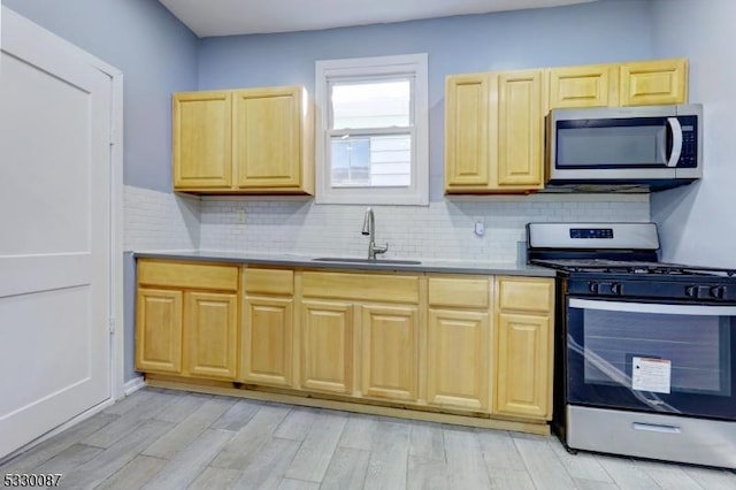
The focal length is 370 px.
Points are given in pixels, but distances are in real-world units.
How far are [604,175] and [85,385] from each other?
10.6ft

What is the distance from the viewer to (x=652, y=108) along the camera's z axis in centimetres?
210

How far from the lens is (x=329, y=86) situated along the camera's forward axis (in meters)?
2.92

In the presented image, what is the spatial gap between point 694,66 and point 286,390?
10.2 feet

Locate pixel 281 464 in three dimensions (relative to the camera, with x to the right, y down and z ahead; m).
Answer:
(-0.41, 1.02, 1.72)

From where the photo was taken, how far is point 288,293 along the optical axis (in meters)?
2.29

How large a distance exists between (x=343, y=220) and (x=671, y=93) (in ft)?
7.32

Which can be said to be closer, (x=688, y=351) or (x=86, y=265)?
(x=688, y=351)

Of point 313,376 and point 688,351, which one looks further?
point 313,376

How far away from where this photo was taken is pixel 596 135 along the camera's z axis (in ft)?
7.07

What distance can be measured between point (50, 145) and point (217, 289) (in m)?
1.15

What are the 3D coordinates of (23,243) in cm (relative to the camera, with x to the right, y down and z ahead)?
(-166, -1, 177)

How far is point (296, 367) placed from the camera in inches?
89.1

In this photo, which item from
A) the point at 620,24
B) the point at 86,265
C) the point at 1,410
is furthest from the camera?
the point at 620,24

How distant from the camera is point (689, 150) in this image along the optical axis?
2051 millimetres

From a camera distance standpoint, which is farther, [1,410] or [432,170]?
[432,170]

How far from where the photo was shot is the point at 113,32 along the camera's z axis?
89.5 inches

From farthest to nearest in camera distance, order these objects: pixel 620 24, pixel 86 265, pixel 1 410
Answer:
1. pixel 620 24
2. pixel 86 265
3. pixel 1 410

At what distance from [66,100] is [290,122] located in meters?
1.26

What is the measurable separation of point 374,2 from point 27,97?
2.10 m

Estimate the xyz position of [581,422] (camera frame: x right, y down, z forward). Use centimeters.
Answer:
(106, 89, 183)

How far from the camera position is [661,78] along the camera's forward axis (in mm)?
2184

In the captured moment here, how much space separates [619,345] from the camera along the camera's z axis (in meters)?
1.82
